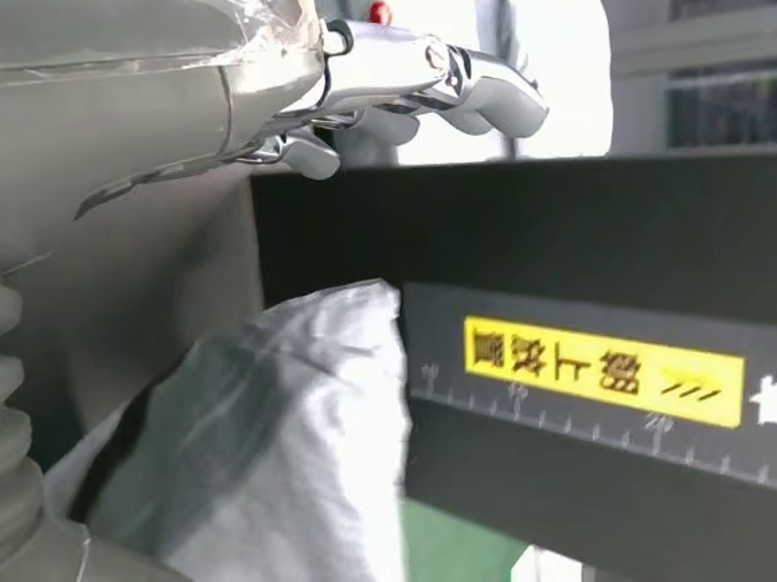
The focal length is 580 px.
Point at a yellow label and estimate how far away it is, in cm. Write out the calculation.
Position in the image: (658, 379)
Edges: (466, 351), (742, 393)
Size in the image = √((742 − 466)² + (393 − 351)²) = 279 px
Physical size ≈ 9.2 cm
Distance from the camera = focal length × physical size ÷ size in the image = 580 × 9.2 ÷ 279 = 19.1 cm
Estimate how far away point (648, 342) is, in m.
0.180
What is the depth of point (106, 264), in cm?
22.6
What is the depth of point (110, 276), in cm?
22.8
